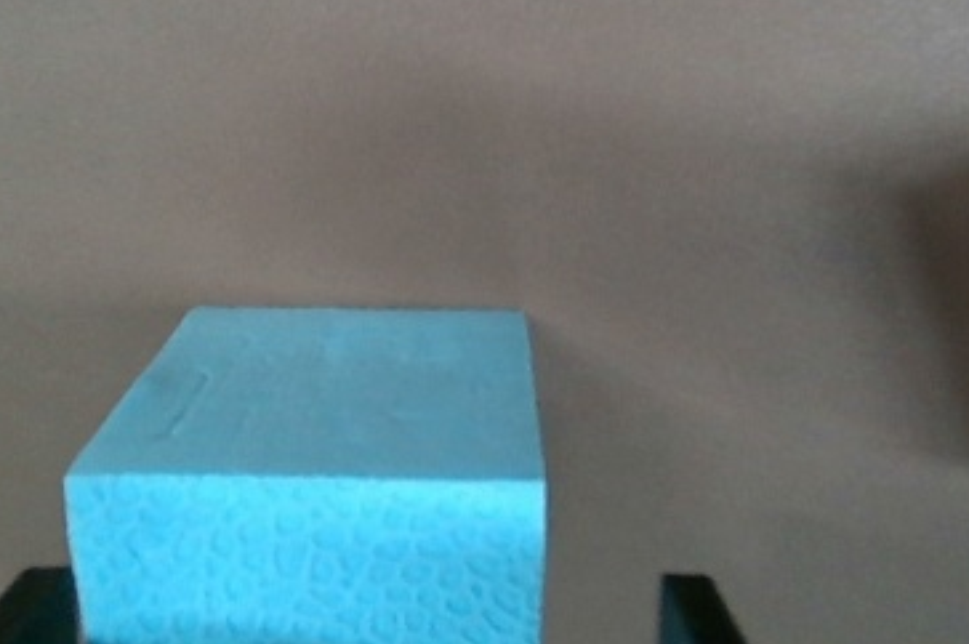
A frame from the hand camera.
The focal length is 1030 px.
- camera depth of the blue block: 4.9 in
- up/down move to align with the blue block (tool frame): up: 1.2 in
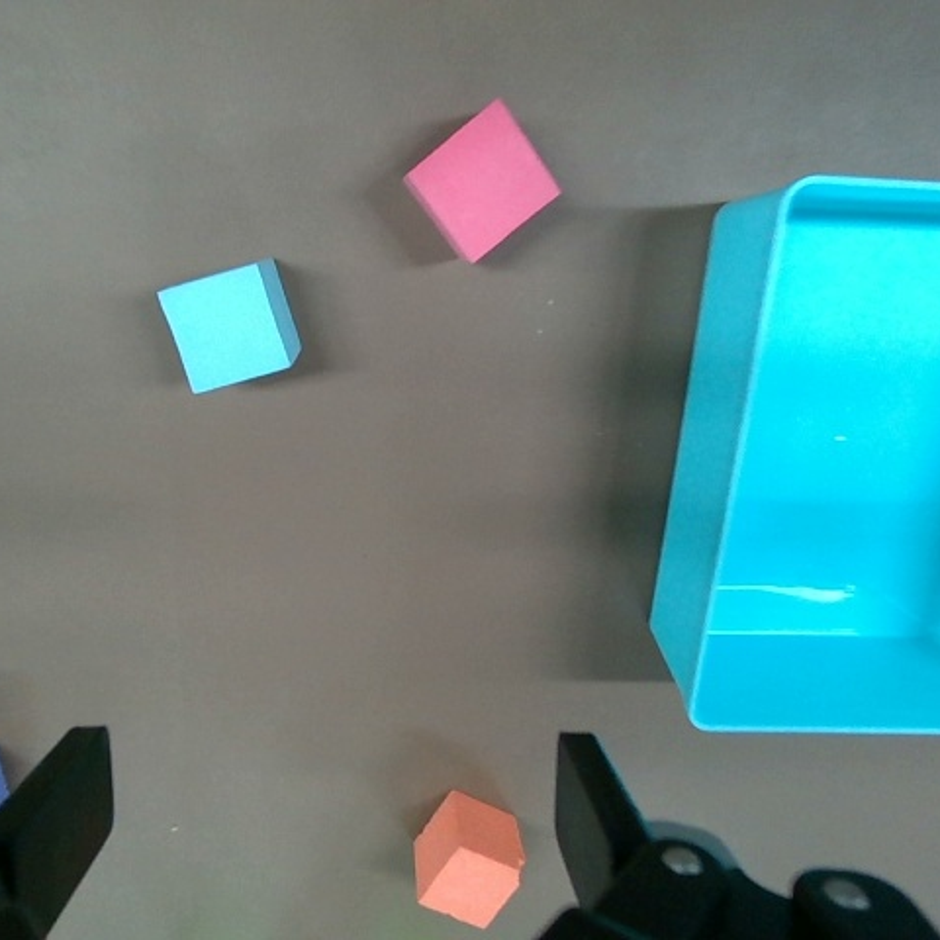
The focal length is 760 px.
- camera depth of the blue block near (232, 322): 16.5 in
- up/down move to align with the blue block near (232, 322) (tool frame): up: 4.4 in
